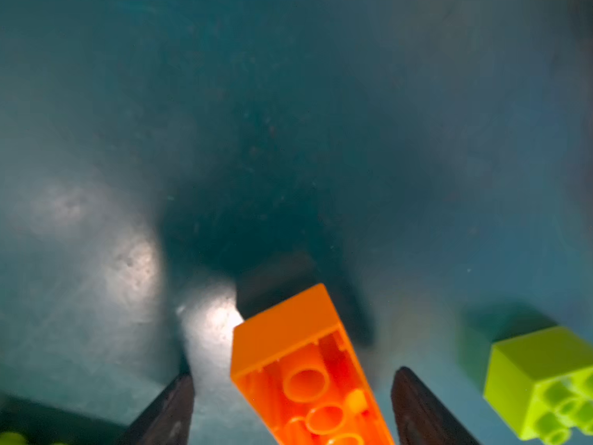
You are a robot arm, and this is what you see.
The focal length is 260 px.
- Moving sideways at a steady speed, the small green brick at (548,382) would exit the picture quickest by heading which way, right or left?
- Right
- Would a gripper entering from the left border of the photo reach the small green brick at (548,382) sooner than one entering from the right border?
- No
